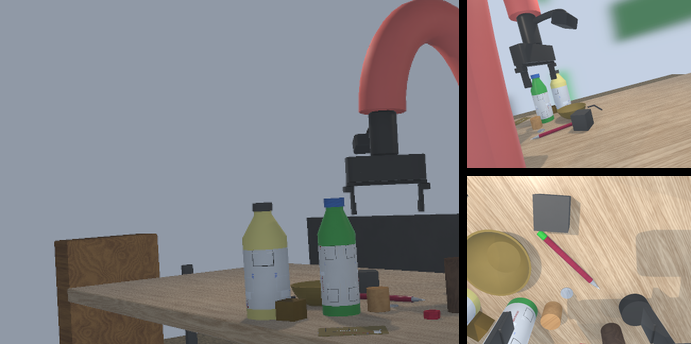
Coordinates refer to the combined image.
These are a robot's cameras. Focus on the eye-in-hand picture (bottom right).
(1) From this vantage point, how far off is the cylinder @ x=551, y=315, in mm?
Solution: 264 mm
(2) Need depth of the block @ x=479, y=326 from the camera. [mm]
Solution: 281 mm
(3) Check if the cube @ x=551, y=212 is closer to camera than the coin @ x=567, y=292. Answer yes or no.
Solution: yes
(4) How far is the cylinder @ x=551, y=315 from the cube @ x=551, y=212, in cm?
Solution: 15.7 cm
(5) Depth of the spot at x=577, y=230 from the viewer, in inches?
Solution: 9.8 in
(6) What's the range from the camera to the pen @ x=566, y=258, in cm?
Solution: 25.4 cm
